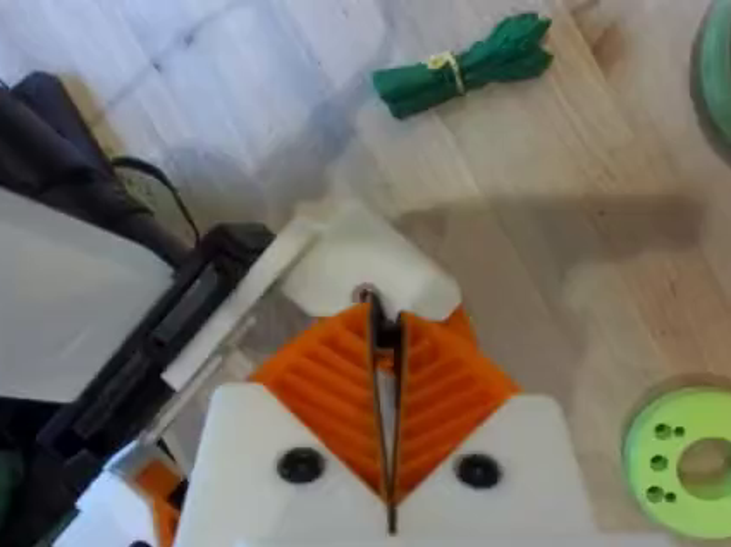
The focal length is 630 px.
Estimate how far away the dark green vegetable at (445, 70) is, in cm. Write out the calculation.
Physical size ~ 9.4 cm
Edges: (378, 92), (544, 39)
Apparent size = sqrt((544 - 378)**2 + (92 - 39)**2) = 174 px
Depth = focal length * physical size / apparent size = 630 * 9.4 / 174 = 34.0 cm
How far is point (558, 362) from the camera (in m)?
0.383
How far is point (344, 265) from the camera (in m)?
0.213
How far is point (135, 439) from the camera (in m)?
0.246
